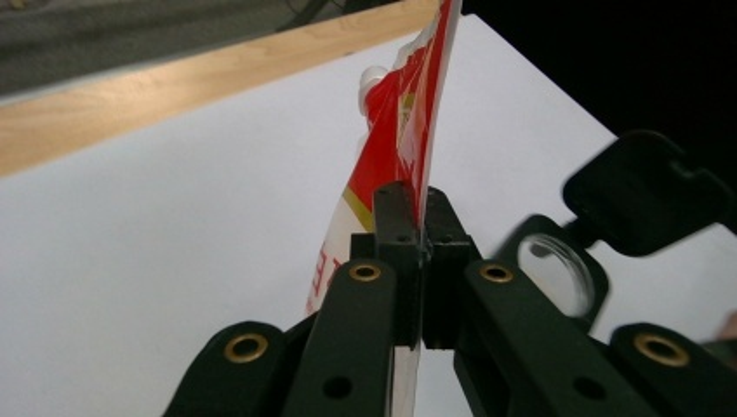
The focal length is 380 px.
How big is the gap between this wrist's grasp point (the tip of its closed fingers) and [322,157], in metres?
0.239

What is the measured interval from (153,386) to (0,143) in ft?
0.740

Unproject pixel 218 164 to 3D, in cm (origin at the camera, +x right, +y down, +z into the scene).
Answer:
(-12.2, -3.6, 30.5)

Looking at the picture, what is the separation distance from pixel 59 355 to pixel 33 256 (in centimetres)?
6.6

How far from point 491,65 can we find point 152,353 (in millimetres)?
486

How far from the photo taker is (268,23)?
57.32 inches

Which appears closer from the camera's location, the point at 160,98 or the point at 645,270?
the point at 160,98

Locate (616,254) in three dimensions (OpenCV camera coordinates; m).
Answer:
(0.256, 0.047, 0.388)

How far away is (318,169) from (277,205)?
0.053m

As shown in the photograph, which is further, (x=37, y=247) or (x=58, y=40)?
(x=58, y=40)

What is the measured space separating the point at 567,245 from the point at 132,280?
293 millimetres

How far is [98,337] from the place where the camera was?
0.221 m

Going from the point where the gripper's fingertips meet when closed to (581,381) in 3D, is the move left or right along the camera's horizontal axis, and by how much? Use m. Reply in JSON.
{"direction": "right", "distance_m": 0.019}

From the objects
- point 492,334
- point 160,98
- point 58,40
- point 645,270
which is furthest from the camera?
point 58,40

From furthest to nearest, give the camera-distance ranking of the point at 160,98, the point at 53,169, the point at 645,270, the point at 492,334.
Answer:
the point at 645,270 → the point at 160,98 → the point at 53,169 → the point at 492,334

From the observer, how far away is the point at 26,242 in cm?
23.6

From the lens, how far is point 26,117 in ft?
0.983

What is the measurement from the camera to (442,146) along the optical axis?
394 mm

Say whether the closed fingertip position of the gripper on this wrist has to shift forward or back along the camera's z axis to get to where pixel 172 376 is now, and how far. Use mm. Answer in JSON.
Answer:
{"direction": "forward", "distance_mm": 112}

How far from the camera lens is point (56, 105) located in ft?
1.026

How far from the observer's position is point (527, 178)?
1.342 ft

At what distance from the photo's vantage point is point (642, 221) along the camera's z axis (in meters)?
0.239

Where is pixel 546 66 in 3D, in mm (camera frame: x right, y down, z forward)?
(345, -275, 727)

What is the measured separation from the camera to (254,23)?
4.715ft

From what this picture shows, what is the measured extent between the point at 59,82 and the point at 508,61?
1.225 metres

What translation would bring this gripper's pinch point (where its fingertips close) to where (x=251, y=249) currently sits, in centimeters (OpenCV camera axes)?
(-9.6, 2.8, 16.6)
